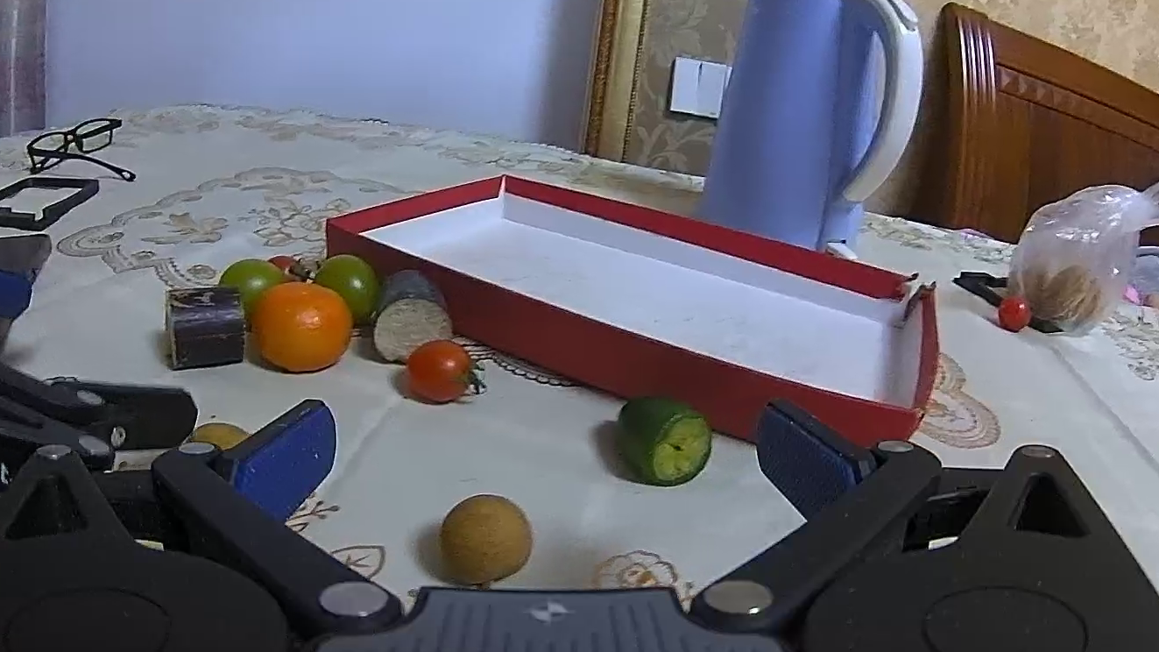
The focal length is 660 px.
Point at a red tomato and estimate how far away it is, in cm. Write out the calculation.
Pixel: (445, 371)
Edge pixels: (407, 379), (474, 363)
Apparent span = sqrt((474 - 407)^2 + (379 - 363)^2) = 69 px
Physical span ≈ 2.9 cm
Distance = focal length * physical span / apparent span = 660 * 2.9 / 69 = 27.7 cm
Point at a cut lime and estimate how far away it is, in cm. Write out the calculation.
Pixel: (664, 438)
Edge pixels: (618, 441), (710, 441)
Apparent span = 710 - 618 = 92 px
Physical span ≈ 3.4 cm
Distance = focal length * physical span / apparent span = 660 * 3.4 / 92 = 24.4 cm
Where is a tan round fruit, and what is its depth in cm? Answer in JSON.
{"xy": [484, 537], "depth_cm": 16.8}
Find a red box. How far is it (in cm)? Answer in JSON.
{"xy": [731, 320], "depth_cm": 37.6}
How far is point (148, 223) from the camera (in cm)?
41.1
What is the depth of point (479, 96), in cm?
114.9
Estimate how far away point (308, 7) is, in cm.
110.2
